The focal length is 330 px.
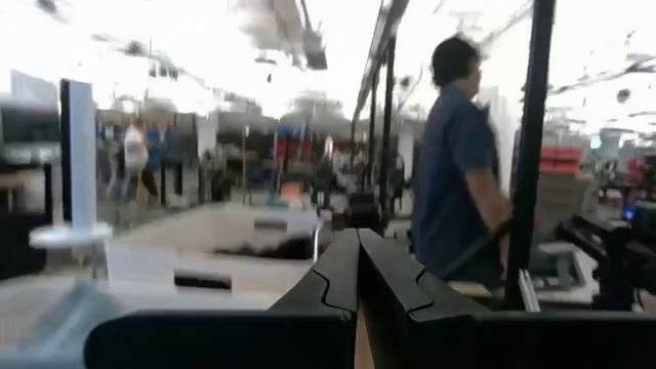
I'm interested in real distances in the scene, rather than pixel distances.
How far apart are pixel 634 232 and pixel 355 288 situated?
0.885 m

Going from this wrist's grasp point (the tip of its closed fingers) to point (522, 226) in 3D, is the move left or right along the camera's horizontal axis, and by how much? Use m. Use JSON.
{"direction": "right", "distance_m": 0.426}

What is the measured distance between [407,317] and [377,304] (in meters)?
0.020

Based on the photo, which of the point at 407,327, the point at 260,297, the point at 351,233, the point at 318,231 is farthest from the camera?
the point at 318,231

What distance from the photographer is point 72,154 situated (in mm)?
1916

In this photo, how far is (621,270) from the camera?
715 millimetres

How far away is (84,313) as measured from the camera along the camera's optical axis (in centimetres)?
30.5

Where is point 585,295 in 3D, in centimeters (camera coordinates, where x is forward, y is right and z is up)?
(86.7, 67.4, -28.6)

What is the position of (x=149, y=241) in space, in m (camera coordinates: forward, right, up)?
(0.556, -0.305, -0.091)

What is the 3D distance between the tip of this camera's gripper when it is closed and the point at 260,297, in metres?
0.359

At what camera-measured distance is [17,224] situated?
277.6 centimetres

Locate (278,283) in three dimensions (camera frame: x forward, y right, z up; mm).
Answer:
(427, -67, -124)

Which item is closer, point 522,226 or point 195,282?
point 195,282

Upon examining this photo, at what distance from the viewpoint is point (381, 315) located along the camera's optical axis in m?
0.075

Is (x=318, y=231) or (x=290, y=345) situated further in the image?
(x=318, y=231)

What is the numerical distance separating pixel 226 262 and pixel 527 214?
0.660 metres

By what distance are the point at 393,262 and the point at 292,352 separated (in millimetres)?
48

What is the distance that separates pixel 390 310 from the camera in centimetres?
6.9

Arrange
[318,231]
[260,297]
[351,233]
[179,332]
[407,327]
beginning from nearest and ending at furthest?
[179,332], [407,327], [351,233], [260,297], [318,231]

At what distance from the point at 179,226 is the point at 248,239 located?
0.182 m

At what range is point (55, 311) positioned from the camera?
11.56 inches

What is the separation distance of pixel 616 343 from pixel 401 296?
3.3cm

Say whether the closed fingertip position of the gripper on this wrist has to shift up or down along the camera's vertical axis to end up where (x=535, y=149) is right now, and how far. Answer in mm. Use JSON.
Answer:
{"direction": "up", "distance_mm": 102}

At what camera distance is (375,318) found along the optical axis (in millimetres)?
80

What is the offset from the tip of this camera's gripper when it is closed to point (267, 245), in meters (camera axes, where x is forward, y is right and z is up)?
(0.683, -0.161, -0.120)

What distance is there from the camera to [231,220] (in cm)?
80.2

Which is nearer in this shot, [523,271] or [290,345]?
[290,345]
